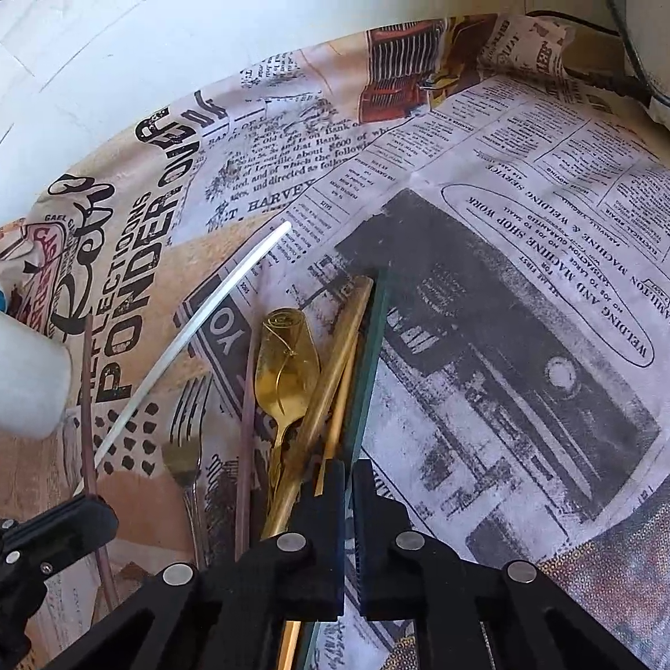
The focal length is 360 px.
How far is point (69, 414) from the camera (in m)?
0.210
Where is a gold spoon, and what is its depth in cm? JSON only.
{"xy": [288, 359], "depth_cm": 14.2}
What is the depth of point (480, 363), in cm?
13.2
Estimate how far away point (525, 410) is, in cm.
12.2
